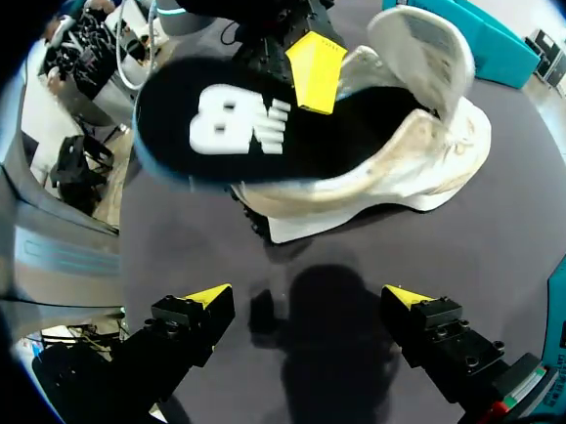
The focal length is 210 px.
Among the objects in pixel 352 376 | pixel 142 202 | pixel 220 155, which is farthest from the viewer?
pixel 142 202

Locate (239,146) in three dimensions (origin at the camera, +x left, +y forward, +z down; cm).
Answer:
(1.7, 7.4, -2.5)

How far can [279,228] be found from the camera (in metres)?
0.165

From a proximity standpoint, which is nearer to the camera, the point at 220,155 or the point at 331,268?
the point at 220,155

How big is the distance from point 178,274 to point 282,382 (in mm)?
163

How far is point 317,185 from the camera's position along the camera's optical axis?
111mm

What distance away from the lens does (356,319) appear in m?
0.161

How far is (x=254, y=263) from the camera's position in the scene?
0.195 metres

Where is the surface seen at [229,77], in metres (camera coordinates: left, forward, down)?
(0.024, 0.071, -0.056)

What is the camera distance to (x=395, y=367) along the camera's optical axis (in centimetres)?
13.6

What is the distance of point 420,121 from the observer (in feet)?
0.276

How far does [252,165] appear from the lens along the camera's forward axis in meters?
0.079

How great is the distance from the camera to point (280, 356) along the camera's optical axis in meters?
0.164

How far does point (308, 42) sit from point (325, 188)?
0.260ft

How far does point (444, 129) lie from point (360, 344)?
0.189m

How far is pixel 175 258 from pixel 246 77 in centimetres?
21.0

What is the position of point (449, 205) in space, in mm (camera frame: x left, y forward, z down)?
(-176, 168, -7)

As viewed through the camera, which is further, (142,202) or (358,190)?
(142,202)

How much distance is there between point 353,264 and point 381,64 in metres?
0.170

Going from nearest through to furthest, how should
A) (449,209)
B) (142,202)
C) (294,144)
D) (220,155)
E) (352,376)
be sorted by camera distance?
(220,155)
(294,144)
(352,376)
(449,209)
(142,202)

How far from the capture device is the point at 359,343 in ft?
0.502

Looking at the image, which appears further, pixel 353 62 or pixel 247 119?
pixel 353 62

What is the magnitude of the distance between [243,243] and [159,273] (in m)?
0.124
